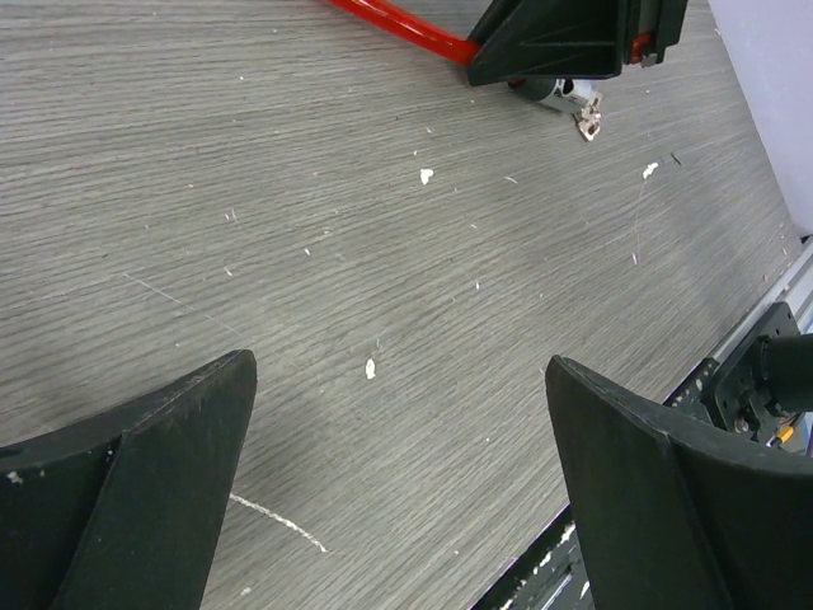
The key @ (x=578, y=108): how far in front of the fingers, along the direction the hand points?
About 238 mm

how much left or right till im lined up with the key @ (x=578, y=108)
Right by 118 mm

